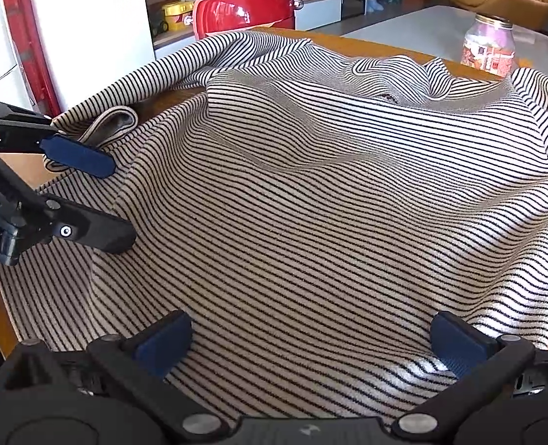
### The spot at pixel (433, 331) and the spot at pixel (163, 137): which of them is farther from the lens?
The spot at pixel (163, 137)

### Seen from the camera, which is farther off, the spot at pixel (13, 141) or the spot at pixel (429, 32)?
The spot at pixel (429, 32)

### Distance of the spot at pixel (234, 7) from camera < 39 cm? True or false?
False

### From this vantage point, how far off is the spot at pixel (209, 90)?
About 30.2 cm

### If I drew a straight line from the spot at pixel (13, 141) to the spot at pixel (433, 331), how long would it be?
About 26.7 cm

